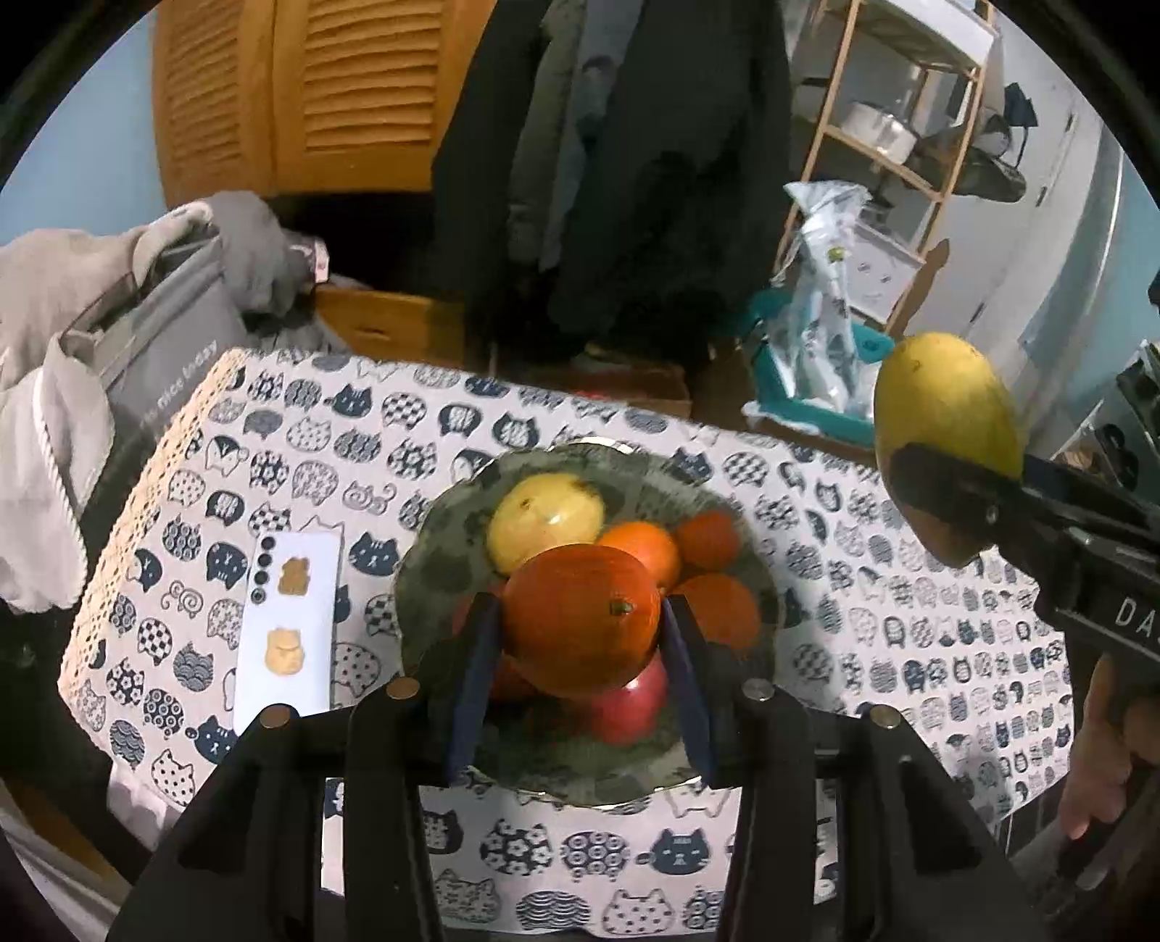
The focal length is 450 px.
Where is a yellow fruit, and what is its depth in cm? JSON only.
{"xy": [545, 511], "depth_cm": 27.9}
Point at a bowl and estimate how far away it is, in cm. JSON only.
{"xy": [529, 747], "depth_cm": 24.7}
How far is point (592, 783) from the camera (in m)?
0.238
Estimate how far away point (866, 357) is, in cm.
70.7
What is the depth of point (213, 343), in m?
0.348
